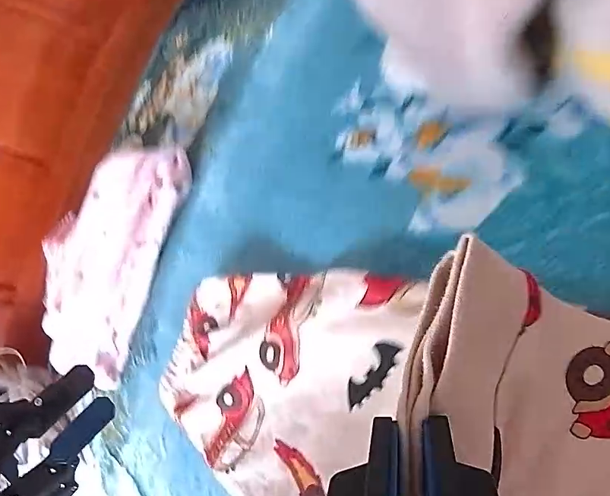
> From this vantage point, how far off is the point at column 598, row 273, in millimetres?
about 191 mm
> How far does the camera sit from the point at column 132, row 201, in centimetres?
about 56.3 cm
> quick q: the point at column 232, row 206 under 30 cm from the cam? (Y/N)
N
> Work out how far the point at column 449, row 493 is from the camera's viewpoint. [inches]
about 3.0 in
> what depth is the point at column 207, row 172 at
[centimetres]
about 48.2 cm
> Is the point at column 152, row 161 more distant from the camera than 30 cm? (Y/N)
Y
